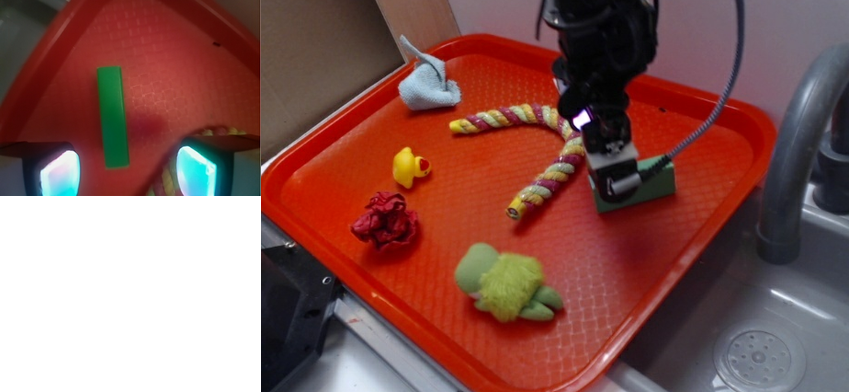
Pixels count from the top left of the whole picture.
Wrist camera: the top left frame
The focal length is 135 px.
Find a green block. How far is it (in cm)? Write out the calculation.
Pixel: (112, 117)
Edge pixels: (108, 66), (117, 167)
Span in pixels = √((117 − 108)² + (167 − 66)²) = 101 px
Real span ≈ 5.8 cm
Distance from the camera = focal length × real span ÷ span in pixels = 135 × 5.8 ÷ 101 = 7.8 cm
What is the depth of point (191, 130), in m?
0.109
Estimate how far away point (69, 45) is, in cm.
10.1
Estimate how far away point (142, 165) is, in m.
0.107
